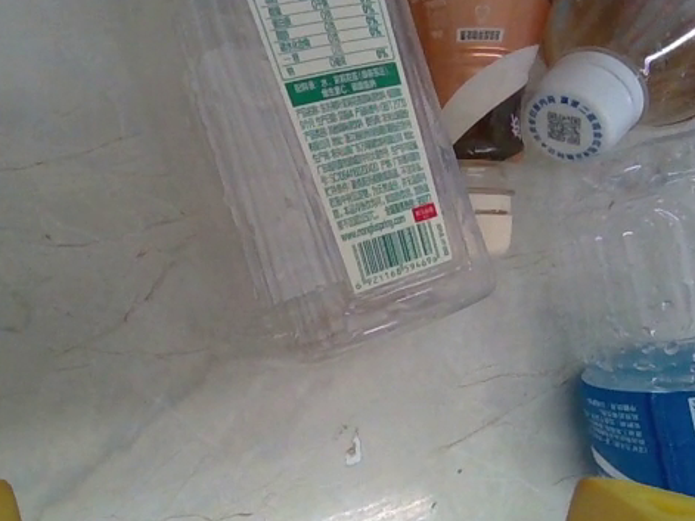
Q1. Imagine showing someone this image flipped left-to-right; which object would they see farther left, the blue-labelled bottle at [688, 409] or the green-printed label at [334, 130]?
A1. The blue-labelled bottle.

Q2. Viewed upside down, would the green-printed label at [334, 130] look higher in the photo than the blue-labelled bottle at [688, 409]?
A2. No.

